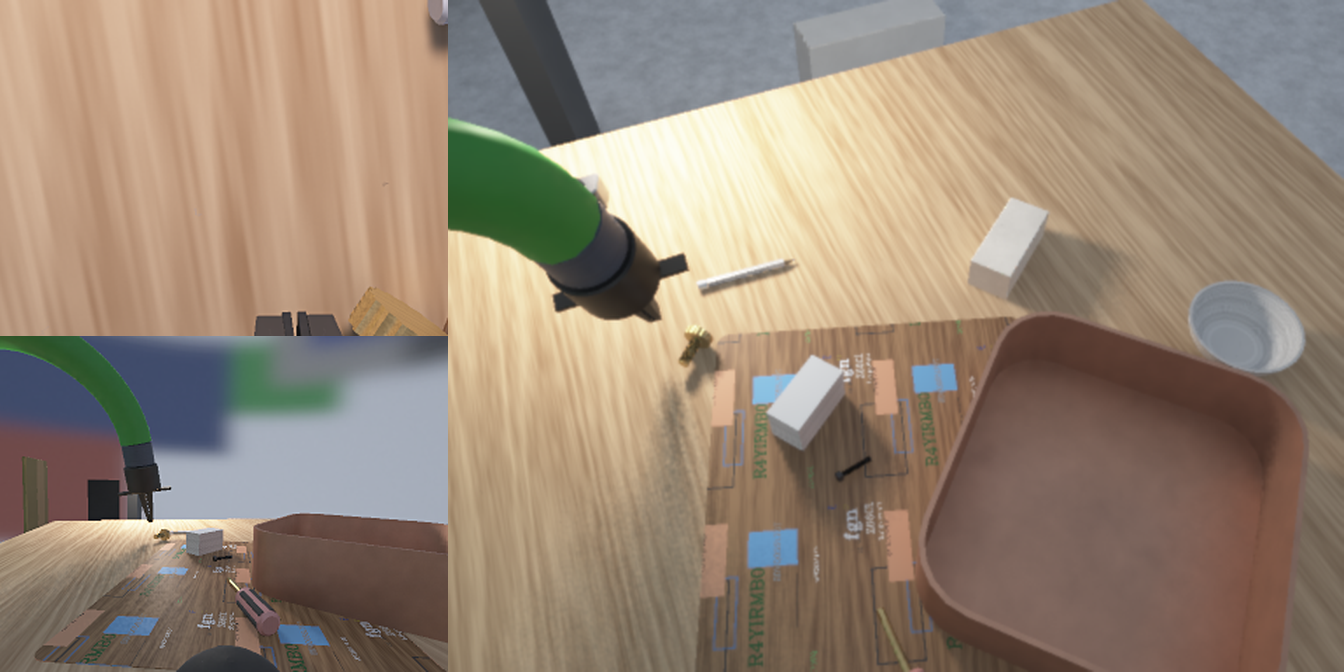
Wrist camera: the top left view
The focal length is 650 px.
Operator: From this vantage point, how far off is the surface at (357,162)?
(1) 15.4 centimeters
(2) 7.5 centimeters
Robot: 1
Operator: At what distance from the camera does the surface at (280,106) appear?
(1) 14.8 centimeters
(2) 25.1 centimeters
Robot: 1
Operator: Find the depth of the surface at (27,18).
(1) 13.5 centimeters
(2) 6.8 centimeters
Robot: 1
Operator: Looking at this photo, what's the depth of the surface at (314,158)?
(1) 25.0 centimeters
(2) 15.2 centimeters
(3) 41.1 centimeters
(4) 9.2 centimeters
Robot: 2
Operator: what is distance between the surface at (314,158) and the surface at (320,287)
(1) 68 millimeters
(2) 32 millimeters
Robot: 2
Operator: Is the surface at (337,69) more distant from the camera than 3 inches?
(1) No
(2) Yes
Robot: 2
